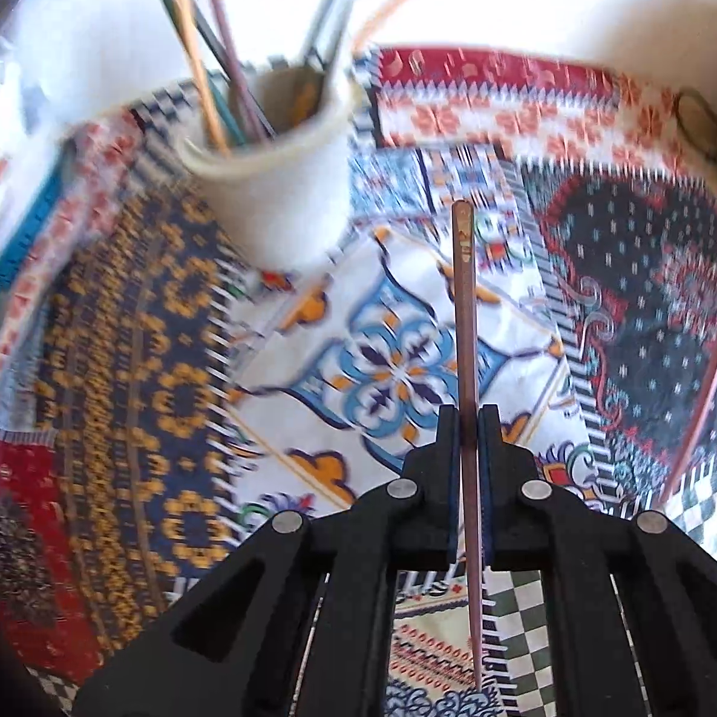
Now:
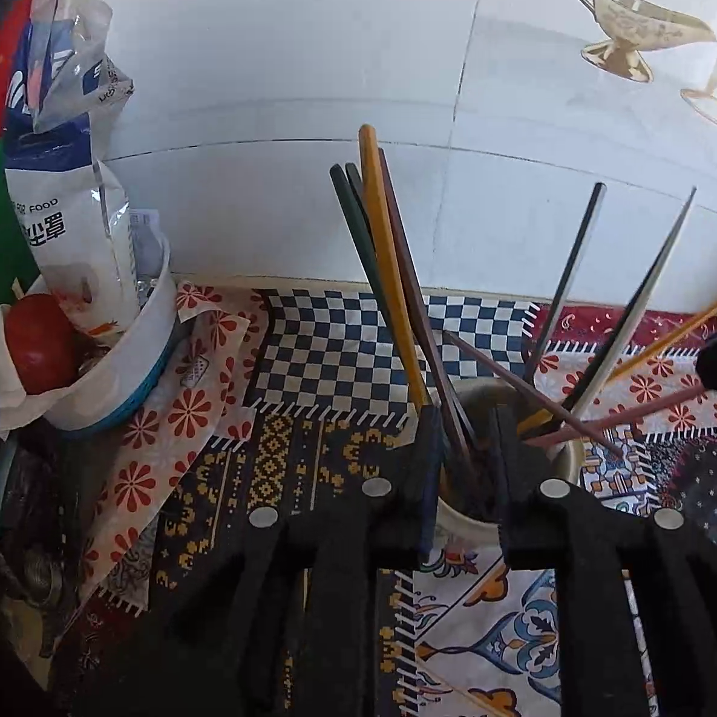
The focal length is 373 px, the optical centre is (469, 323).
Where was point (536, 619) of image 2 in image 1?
[366, 349]
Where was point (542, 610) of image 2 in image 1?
[373, 336]
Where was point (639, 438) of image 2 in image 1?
[506, 159]
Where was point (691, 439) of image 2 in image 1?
[581, 173]
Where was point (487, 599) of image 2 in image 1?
[304, 322]
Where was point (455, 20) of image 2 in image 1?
out of view
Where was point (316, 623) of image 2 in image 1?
on the gripper
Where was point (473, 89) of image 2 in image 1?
out of view
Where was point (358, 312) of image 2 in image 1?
hidden
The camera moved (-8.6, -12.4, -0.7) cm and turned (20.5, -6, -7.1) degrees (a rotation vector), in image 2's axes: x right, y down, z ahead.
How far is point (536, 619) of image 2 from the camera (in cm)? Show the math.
Match in image 1: (366, 349)
Lens distortion: too large to triangulate
Depth ≈ 18.9 cm
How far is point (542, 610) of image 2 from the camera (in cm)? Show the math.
Match in image 1: (373, 336)
Lens distortion: too large to triangulate
Depth ≈ 19.3 cm
